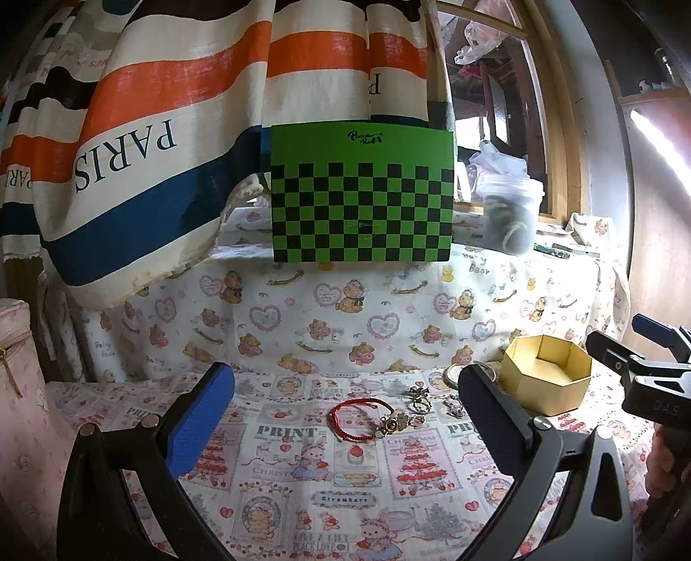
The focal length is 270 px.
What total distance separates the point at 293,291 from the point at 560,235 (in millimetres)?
497

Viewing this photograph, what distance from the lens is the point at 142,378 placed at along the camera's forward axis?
0.292 m

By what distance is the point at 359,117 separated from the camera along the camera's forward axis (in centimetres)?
30.7

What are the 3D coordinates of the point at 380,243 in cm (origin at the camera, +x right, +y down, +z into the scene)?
(3.4, -4.1, 24.2)

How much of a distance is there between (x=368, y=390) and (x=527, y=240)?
278 mm

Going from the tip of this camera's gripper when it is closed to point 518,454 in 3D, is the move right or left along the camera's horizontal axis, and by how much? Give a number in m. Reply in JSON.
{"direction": "right", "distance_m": 0.051}

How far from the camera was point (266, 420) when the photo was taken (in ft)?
0.718

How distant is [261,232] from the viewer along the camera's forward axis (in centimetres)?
35.9

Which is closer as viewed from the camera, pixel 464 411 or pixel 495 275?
pixel 464 411

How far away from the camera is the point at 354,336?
0.962ft

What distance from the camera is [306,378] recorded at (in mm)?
291

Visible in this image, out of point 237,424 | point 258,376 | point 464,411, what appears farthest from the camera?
point 258,376

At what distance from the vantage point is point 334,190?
0.734 ft

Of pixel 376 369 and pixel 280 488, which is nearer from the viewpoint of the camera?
pixel 280 488

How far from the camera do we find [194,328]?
283mm

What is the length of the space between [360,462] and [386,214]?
0.702 feet

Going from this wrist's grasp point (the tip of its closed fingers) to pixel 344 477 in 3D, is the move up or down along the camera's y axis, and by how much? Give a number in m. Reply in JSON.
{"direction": "down", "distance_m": 0.107}

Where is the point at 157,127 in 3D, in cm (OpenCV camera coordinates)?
(-18.9, -16.3, 18.1)

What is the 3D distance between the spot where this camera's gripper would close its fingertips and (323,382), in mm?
169

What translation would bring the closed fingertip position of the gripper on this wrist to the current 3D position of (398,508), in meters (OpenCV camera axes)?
(0.038, 0.117, 0.002)

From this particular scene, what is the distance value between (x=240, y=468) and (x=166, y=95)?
14.10 inches

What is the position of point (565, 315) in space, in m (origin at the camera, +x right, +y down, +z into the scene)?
(0.337, 0.041, 0.297)

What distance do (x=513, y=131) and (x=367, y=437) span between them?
112.0 centimetres

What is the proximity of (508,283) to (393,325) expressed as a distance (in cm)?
15.6

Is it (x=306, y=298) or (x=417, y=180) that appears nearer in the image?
(x=417, y=180)

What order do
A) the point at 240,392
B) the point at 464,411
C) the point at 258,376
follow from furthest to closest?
the point at 258,376
the point at 240,392
the point at 464,411

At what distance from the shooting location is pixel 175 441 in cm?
5.6
